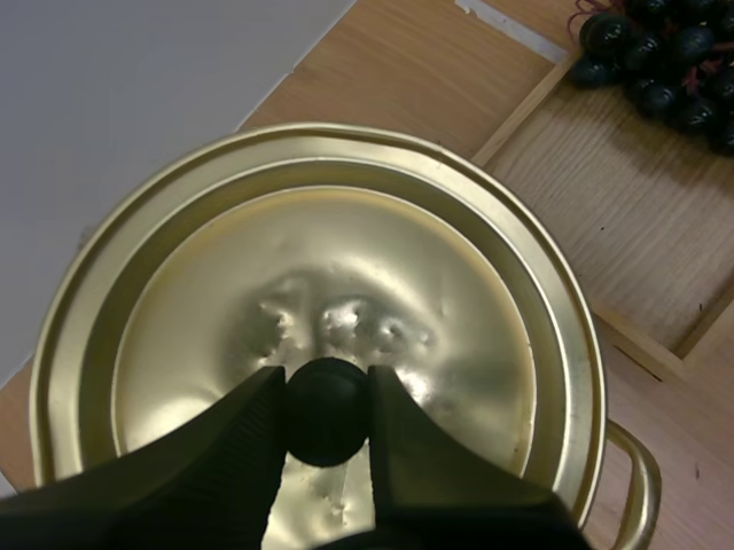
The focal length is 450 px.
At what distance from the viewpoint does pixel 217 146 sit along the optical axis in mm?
135

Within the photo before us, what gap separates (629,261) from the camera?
0.824 ft

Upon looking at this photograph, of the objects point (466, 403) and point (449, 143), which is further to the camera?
point (449, 143)

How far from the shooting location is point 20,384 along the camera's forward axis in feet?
0.965

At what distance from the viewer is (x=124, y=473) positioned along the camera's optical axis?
0.067m

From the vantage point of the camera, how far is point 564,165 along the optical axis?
267 mm

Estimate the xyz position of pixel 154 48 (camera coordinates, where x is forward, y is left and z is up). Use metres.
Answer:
(0.331, 0.166, 0.170)

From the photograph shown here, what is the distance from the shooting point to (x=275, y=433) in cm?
11.3

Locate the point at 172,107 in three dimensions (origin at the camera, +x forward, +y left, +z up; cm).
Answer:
(31.8, 14.6, 12.0)

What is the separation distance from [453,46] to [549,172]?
11.3 centimetres

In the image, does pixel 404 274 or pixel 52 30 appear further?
pixel 52 30

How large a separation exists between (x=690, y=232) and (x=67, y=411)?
30.1 cm

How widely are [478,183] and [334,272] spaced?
54mm

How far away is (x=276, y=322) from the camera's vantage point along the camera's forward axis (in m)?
0.145

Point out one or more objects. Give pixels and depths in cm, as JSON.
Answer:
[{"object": "gold lid", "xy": [321, 344], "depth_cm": 14.4}]

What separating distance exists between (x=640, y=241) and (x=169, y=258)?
9.61 inches

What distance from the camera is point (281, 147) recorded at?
0.448ft

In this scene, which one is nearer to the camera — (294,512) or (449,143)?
(294,512)
